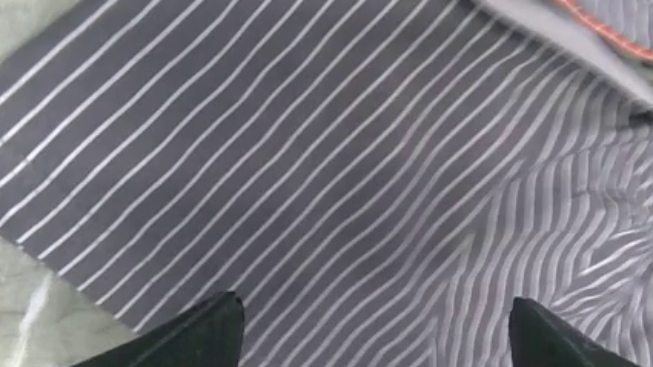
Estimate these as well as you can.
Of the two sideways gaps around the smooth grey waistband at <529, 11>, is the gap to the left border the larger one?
yes
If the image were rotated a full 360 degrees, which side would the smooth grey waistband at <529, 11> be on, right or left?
right
